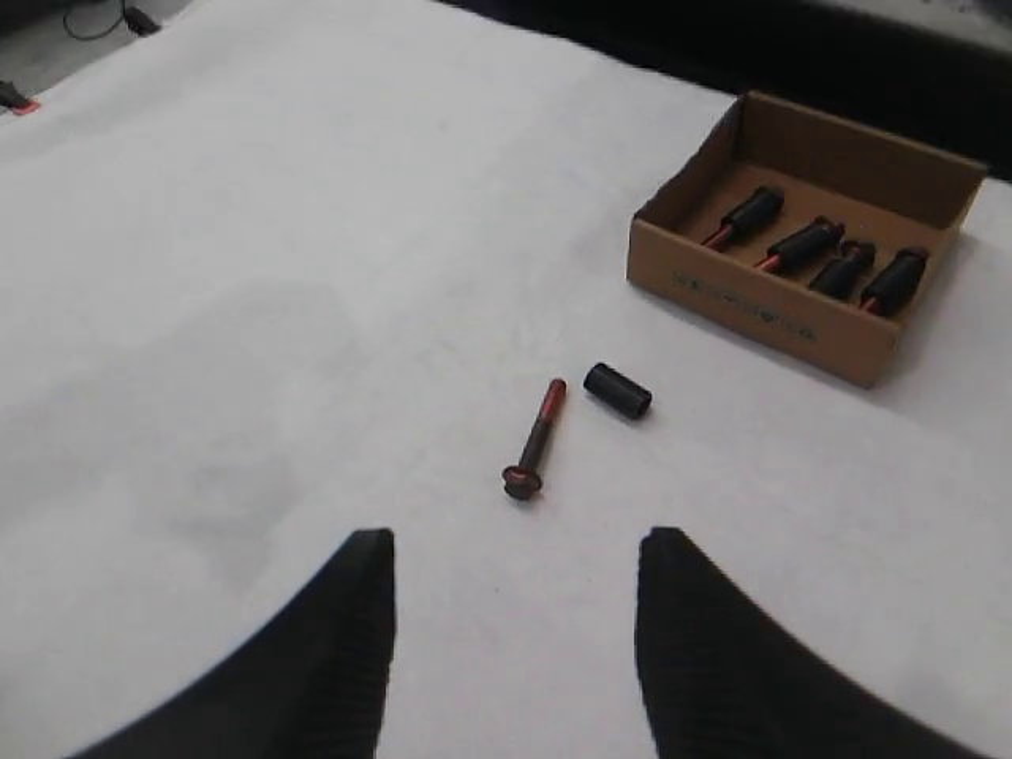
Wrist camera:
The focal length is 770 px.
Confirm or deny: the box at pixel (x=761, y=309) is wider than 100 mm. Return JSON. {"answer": true}
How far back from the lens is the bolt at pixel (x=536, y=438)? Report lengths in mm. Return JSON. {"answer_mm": 376}
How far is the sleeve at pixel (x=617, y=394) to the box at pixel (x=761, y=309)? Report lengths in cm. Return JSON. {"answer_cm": 9.0}
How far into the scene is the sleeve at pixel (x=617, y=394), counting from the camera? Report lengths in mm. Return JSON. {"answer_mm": 386}
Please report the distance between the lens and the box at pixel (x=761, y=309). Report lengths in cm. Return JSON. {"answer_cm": 40.3}
